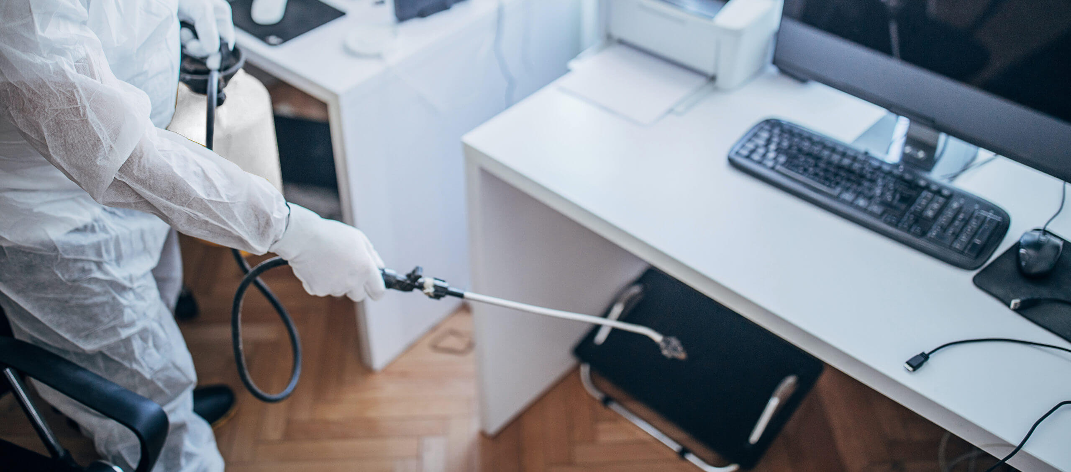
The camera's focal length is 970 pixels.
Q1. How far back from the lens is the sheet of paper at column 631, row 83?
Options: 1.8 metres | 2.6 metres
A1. 1.8 metres

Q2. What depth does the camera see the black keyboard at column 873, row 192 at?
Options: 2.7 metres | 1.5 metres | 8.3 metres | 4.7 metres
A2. 1.5 metres

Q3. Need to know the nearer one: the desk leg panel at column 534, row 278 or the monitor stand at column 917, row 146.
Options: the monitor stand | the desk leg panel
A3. the monitor stand

